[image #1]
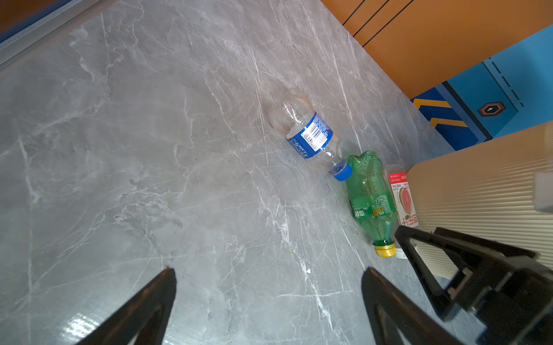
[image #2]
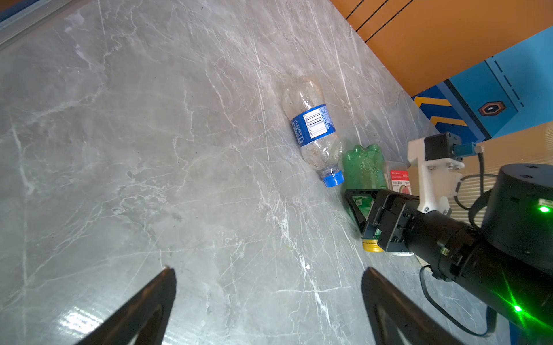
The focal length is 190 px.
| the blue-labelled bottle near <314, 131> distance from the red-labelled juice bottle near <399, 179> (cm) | 20.2 |
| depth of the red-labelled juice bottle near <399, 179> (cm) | 35.1 |
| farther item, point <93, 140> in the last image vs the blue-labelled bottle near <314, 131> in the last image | blue-labelled bottle near <314, 131> in the last image |
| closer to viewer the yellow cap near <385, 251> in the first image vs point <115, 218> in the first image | point <115, 218> in the first image |
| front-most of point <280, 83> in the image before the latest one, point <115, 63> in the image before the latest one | point <115, 63> in the image before the latest one |
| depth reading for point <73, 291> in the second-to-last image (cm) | 17.6 |
